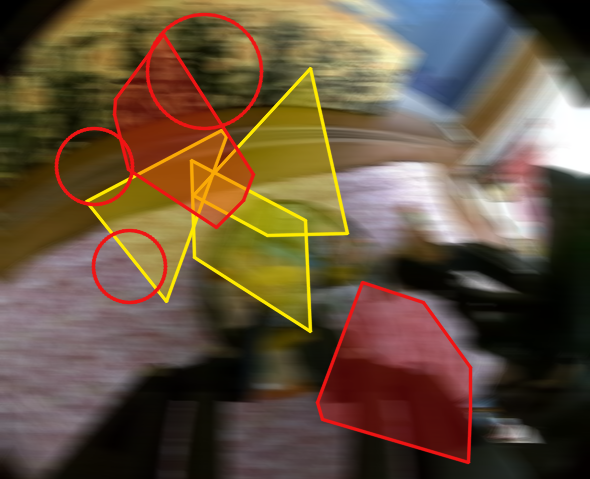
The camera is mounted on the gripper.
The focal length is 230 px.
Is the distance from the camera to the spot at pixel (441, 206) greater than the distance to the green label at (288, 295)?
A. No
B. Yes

B

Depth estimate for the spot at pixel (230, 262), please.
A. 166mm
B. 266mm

A

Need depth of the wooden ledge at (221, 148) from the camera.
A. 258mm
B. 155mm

B

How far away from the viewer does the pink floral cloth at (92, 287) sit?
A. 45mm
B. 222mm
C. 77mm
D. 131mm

D

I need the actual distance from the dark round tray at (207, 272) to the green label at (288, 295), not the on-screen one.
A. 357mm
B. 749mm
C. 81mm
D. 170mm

C

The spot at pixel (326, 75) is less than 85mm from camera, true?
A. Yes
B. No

B

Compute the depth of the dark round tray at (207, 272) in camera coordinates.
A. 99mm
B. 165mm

B

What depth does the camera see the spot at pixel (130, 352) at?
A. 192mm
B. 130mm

B

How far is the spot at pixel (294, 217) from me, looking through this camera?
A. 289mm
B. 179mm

B

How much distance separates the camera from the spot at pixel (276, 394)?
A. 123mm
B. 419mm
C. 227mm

A

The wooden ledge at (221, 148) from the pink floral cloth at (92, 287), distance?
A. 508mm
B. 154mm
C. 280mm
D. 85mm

B

